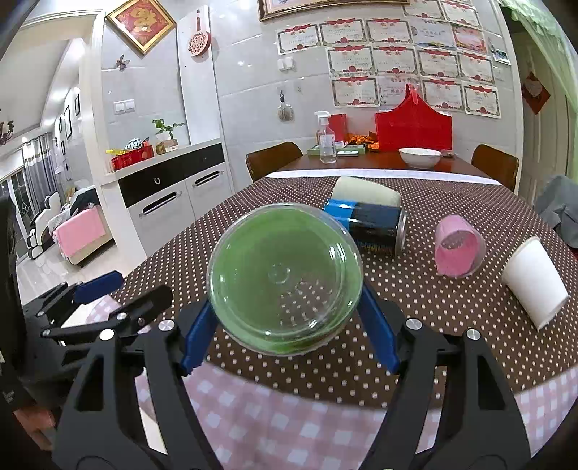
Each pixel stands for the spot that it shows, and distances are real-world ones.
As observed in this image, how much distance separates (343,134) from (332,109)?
219 mm

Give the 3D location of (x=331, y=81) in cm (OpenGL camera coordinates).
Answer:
(24.7, 84.7, -112.0)

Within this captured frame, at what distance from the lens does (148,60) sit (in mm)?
1072

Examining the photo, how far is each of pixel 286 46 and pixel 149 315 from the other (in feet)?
5.051

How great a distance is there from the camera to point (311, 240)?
0.348 feet

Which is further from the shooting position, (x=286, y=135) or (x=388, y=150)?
(x=286, y=135)

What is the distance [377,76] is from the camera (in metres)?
1.004

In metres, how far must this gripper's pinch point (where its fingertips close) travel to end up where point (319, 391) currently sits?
0.096

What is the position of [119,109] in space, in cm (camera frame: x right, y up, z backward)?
(-111.9, 75.0, -99.3)

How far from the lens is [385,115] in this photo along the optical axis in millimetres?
954

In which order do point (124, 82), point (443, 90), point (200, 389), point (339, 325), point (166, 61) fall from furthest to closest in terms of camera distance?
point (166, 61)
point (124, 82)
point (443, 90)
point (200, 389)
point (339, 325)

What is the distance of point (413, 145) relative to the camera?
95.2 centimetres

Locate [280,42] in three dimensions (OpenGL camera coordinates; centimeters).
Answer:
(-6.3, 116.7, -108.6)

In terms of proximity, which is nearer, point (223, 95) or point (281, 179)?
point (281, 179)

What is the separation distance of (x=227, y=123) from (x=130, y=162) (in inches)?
30.54

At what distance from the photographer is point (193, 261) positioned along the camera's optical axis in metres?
0.337

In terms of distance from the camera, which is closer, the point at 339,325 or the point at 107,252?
the point at 339,325

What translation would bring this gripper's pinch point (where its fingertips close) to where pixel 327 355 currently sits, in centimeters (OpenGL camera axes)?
(3.1, -7.8, -3.9)

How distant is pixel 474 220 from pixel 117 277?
0.544 metres

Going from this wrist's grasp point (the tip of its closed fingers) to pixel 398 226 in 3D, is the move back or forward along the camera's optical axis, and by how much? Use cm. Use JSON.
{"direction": "forward", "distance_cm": 11.9}

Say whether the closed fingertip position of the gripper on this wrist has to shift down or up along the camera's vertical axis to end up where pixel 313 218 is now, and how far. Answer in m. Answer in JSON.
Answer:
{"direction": "up", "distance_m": 0.039}

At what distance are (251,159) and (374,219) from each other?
71.4 centimetres

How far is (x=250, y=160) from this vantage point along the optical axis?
872 millimetres

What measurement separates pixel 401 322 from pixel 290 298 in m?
0.050

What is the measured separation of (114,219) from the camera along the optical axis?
1.061m

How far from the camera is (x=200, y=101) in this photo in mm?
1449

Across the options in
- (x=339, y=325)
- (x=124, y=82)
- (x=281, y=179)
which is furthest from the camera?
(x=124, y=82)
